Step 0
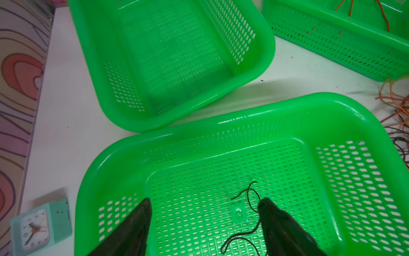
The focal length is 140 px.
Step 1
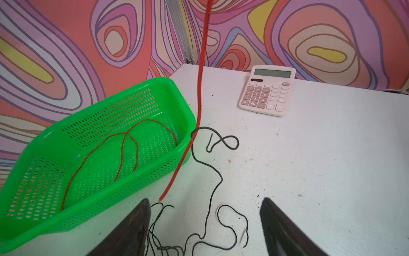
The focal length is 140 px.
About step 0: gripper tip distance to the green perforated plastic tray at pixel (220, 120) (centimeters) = 10.6
